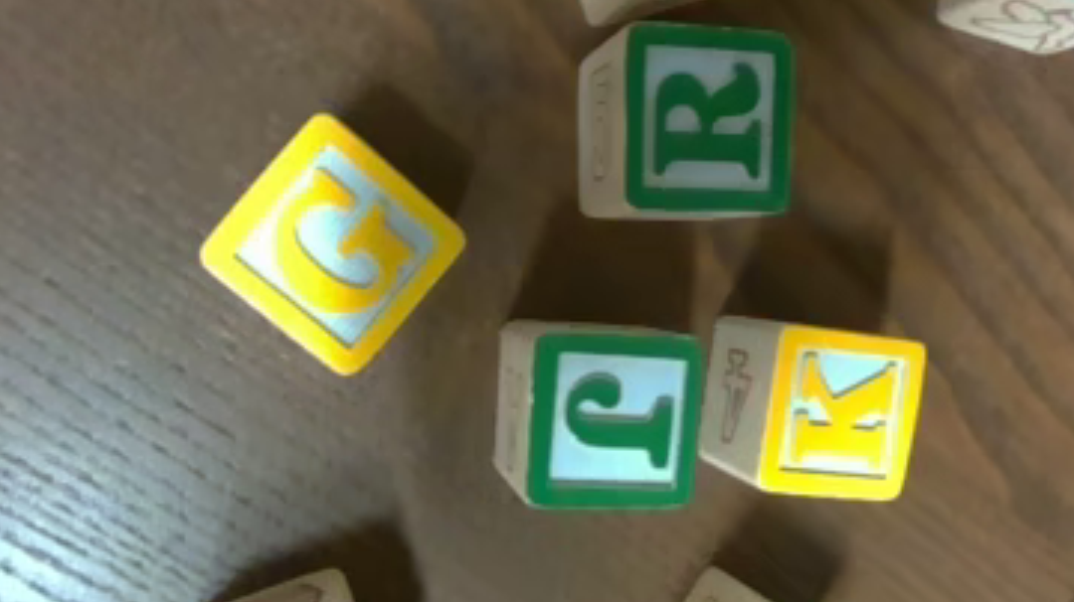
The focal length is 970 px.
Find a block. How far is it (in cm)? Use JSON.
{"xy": [335, 245], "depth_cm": 15.0}
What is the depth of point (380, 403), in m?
0.18
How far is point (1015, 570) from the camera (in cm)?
22.7
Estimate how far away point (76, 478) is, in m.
0.17
